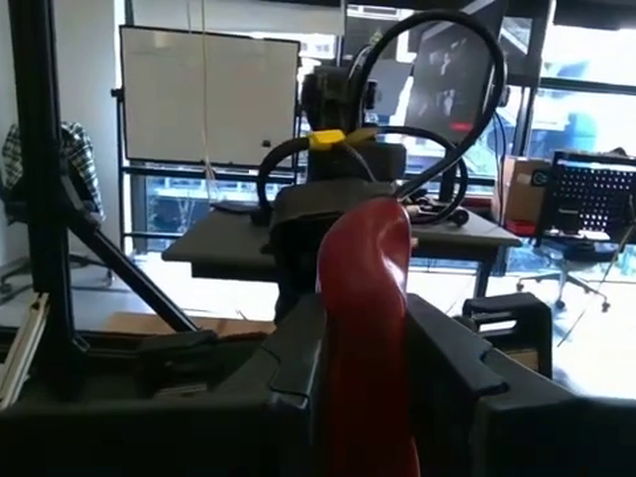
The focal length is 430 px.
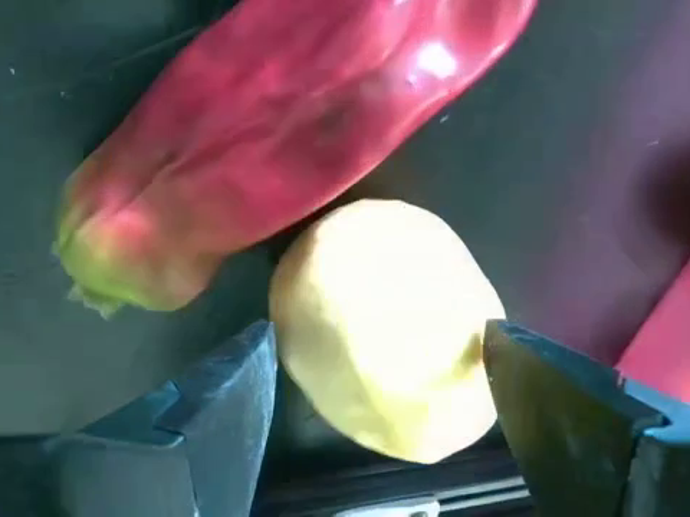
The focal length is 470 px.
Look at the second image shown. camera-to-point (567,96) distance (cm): 13
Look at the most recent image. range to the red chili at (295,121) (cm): 8
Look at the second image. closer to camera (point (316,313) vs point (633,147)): point (316,313)
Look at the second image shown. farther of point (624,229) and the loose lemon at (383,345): point (624,229)
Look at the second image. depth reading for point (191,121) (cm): 8
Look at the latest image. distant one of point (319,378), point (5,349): point (5,349)
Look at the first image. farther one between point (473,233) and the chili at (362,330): point (473,233)
